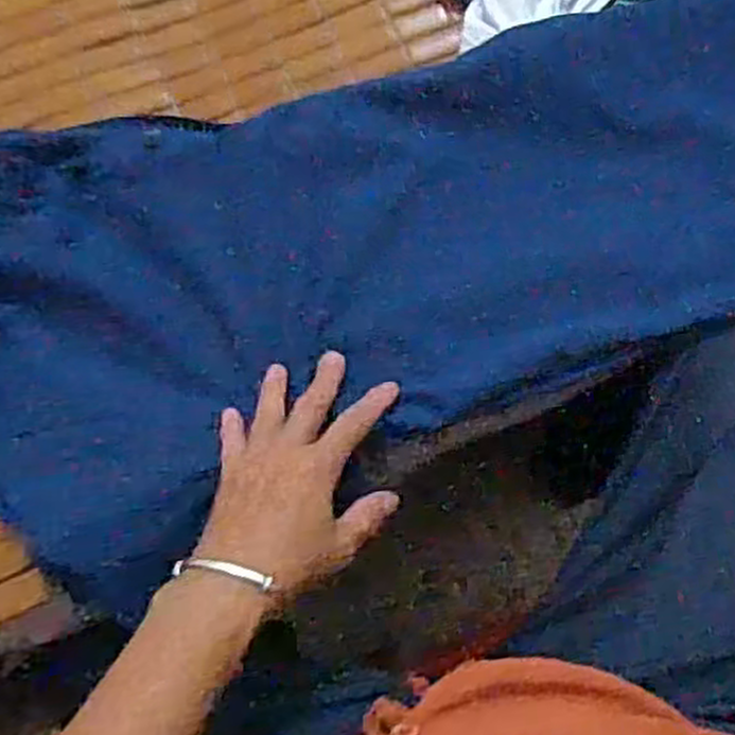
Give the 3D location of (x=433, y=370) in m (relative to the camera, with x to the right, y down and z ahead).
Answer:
(0.046, 0.000, 0.539)

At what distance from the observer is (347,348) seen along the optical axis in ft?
1.78

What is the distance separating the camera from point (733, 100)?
0.53 m

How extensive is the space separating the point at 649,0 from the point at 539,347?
268 mm

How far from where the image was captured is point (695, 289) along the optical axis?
514mm

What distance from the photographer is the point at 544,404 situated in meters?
0.53

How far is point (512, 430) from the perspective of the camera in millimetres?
531

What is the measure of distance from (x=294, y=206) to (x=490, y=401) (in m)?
0.18

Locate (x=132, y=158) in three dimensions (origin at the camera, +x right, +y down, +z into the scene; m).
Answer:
(-0.141, -0.136, 0.573)

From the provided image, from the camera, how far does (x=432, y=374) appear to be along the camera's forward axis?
539 millimetres

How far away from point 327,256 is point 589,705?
0.31 m

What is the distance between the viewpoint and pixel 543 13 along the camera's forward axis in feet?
1.86

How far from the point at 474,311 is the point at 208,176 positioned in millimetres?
191

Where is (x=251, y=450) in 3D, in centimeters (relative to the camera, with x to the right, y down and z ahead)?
(-5.8, 4.4, 51.9)

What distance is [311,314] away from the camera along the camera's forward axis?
551 millimetres

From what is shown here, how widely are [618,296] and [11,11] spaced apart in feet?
1.51

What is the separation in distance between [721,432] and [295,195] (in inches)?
12.33

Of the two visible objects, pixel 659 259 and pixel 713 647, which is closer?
pixel 713 647

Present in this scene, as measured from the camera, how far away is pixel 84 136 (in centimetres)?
57.9
